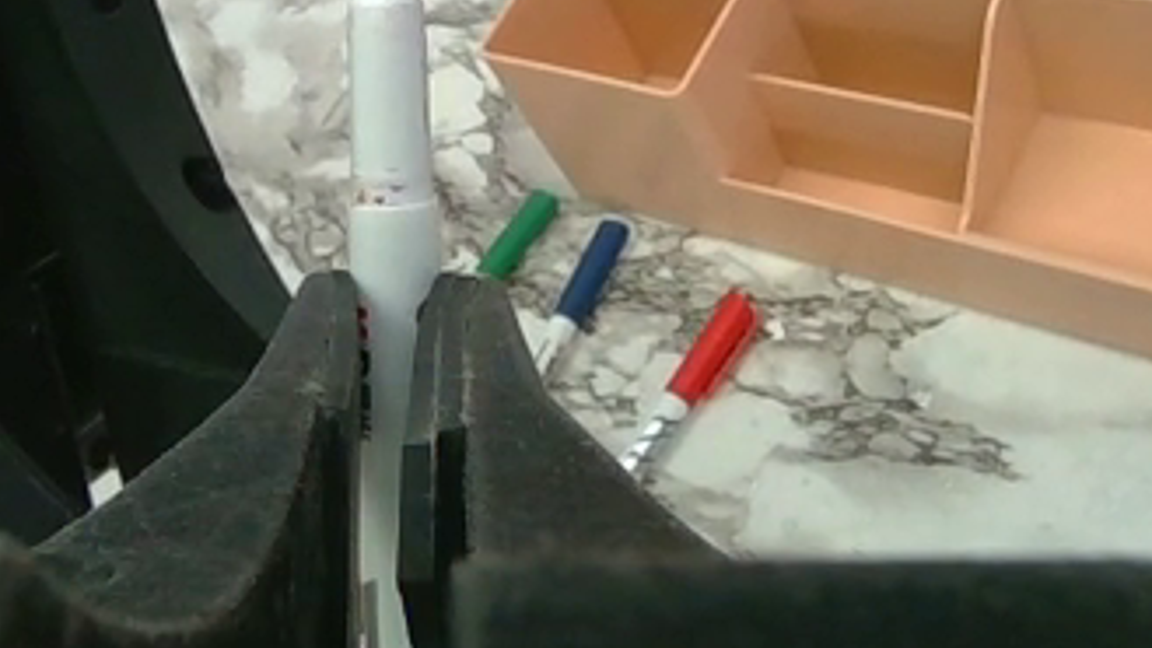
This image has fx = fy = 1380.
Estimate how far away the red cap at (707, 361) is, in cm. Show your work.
Physical size: about 3.9 cm
Opposite edges: (684, 397), (748, 301)
Apparent size = sqrt((748 - 684)^2 + (397 - 301)^2) = 115 px
Depth = focal length * physical size / apparent size = 1380 * 3.9 / 115 = 46.8 cm
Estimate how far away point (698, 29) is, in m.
0.502
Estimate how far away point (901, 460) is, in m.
0.415
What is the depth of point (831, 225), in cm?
43.8
